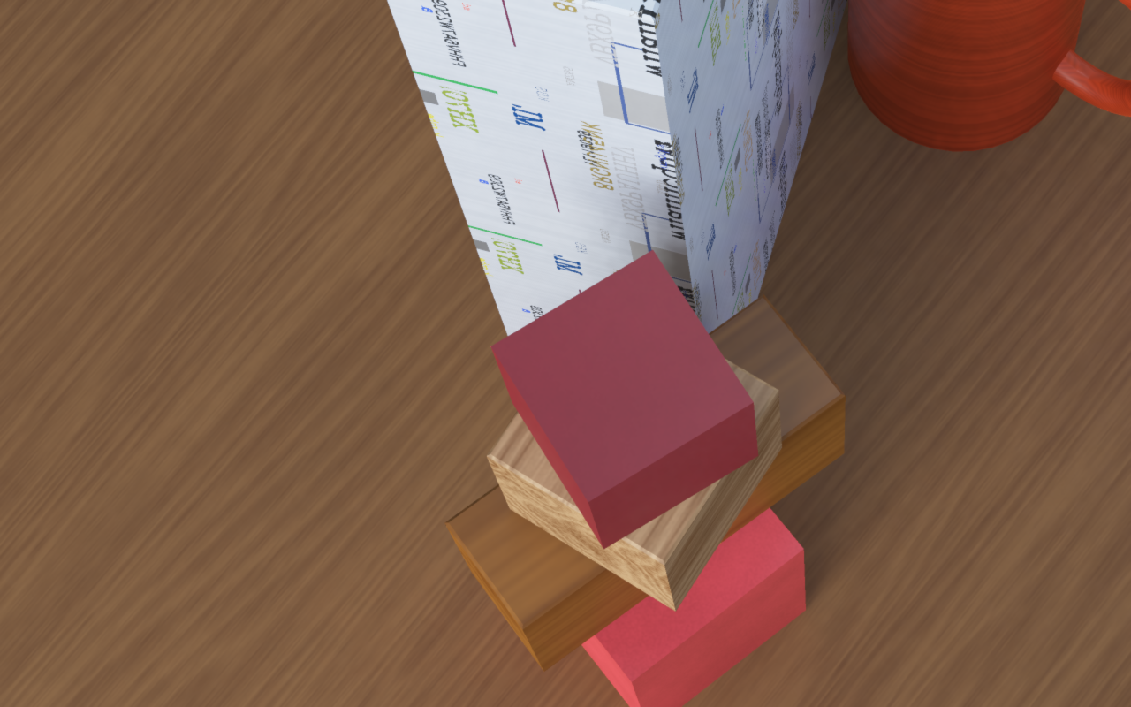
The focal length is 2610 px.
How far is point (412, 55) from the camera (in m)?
0.535
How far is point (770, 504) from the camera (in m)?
0.661
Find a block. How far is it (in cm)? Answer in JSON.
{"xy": [628, 399], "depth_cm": 53.3}
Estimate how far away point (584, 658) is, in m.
0.728
